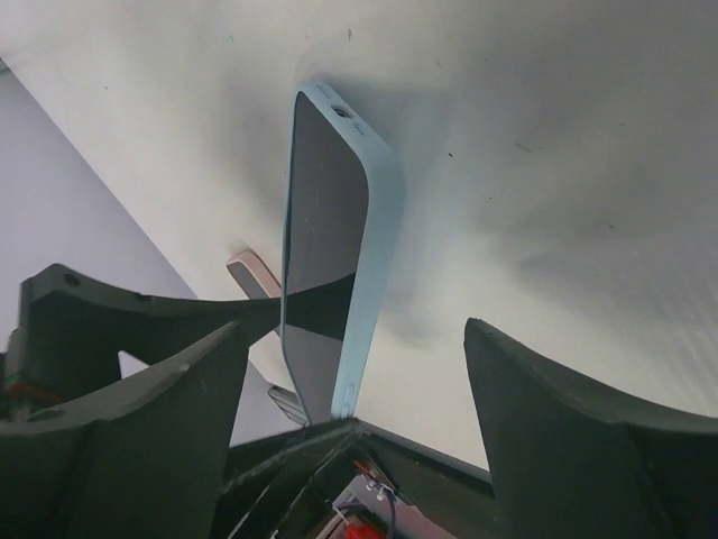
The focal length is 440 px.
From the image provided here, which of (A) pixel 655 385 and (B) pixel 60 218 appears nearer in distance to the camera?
(A) pixel 655 385

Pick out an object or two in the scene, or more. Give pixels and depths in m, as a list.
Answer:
- cased phone [334,254]: 0.160 m

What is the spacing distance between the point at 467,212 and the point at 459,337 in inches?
3.16

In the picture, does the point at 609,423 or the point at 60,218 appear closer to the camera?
the point at 609,423

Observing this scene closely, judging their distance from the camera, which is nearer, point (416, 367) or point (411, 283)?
point (411, 283)

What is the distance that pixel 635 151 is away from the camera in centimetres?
10.6

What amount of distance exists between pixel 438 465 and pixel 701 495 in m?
0.355

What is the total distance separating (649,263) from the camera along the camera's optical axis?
4.79 inches

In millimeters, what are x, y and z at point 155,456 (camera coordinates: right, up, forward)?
(-38, -34, 81)

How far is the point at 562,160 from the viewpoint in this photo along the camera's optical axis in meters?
0.121

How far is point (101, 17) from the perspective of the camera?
285mm

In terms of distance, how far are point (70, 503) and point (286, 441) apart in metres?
0.124

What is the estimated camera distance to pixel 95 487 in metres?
0.063

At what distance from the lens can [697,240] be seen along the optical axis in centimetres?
10.9

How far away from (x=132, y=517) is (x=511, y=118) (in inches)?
5.06

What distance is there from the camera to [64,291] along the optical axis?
0.186 metres

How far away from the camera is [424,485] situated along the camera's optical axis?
1.429ft

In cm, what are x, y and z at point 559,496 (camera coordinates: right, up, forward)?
(3.6, -4.0, 7.8)
